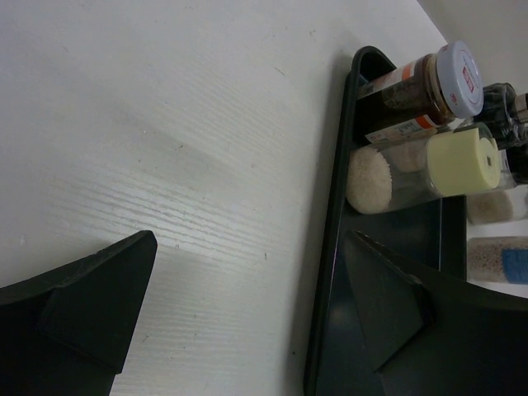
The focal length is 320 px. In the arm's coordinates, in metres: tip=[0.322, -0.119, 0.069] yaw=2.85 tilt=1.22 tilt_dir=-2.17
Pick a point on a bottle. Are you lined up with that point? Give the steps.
Bottle: pixel (435, 90)
Spot straight below the gripper: (189, 246)
Error right in the picture: about 0.159 m
Error up in the picture: about 0.125 m
Picture right, in the arm's axes = (cos(yaw), sin(yaw)) = (cos(2.85), sin(2.85)) = (-0.958, 0.287)
Picture up, in the arm's axes = (-sin(yaw), cos(yaw)) = (-0.287, -0.958)
Move = error right * picture right + error up * picture up = 0.159 * (-0.958, 0.287) + 0.125 * (-0.287, -0.958) = (-0.188, -0.074) m
New position = tip + move = (0.322, -0.119) + (-0.188, -0.074) = (0.134, -0.193) m
Length of the move = sqrt((-0.188)^2 + (-0.074)^2) = 0.202 m
Lined up (within 0.02 m)? 0.202 >= 0.02, so no
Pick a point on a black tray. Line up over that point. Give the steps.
Black tray: pixel (426, 233)
Spot straight below the gripper: (189, 246)
Error right in the picture: about 0.301 m
Error up in the picture: about 0.032 m
Picture right, in the arm's axes = (cos(yaw), sin(yaw)) = (cos(2.85), sin(2.85)) = (-0.958, 0.287)
Picture up, in the arm's axes = (-sin(yaw), cos(yaw)) = (-0.287, -0.958)
Move = error right * picture right + error up * picture up = 0.301 * (-0.958, 0.287) + 0.032 * (-0.287, -0.958) = (-0.298, 0.056) m
New position = tip + move = (0.322, -0.119) + (-0.298, 0.056) = (0.024, -0.063) m
Length of the move = sqrt((-0.298)^2 + 0.056^2) = 0.303 m
Lined up to begin with (within 0.02 m)? 0.303 >= 0.02, so no
